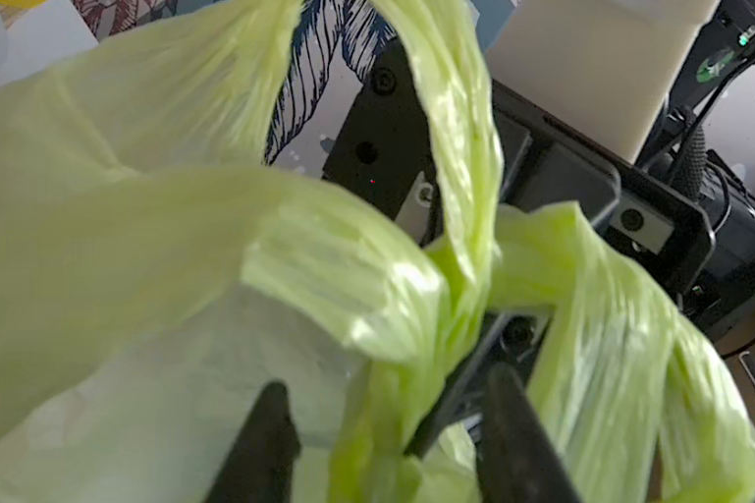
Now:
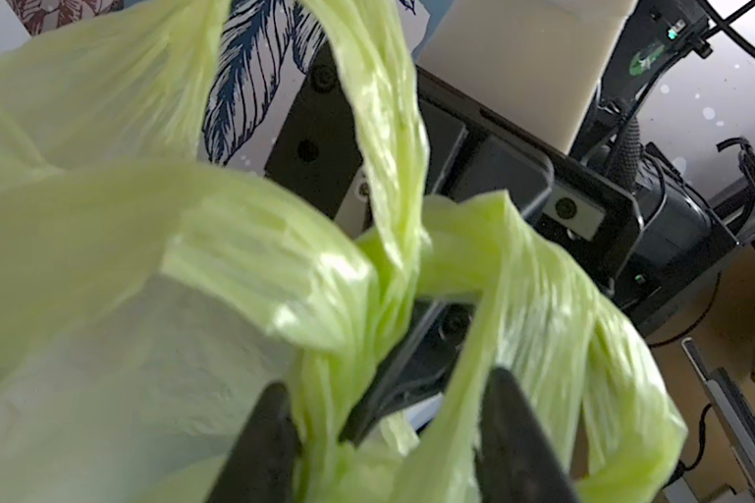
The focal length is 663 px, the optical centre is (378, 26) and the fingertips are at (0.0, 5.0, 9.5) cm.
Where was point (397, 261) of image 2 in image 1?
[469, 274]
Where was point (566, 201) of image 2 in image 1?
[632, 213]
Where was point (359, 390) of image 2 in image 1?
[428, 402]
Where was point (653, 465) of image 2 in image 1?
[733, 494]
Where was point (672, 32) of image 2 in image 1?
[743, 38]
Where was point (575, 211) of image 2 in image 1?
[642, 223]
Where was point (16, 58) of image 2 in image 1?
[90, 59]
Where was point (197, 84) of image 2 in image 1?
[266, 88]
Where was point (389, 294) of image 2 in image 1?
[460, 306]
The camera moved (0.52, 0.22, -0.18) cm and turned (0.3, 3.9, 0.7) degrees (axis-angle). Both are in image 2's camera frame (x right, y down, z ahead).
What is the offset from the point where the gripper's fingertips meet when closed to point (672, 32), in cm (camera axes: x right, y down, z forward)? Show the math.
Same point in image 1: (743, 38)
Lens distortion: small, but non-square pixels can throw off triangulation
Estimated depth ≈ 24.5 cm
Right of the camera = (x - centre x) × depth / focal length = (672 - 378) × 24.5 / 663 = 10.9 cm
Down from the camera = (y - centre y) × depth / focal length = (32 - 26) × 24.5 / 663 = 0.2 cm
From the fingertips = (right, down, depth) - fingertips = (10.9, 0.2, 24.5) - (0.0, 5.0, 9.5) = (10.9, -4.8, 15.0) cm
Between the fingers? no
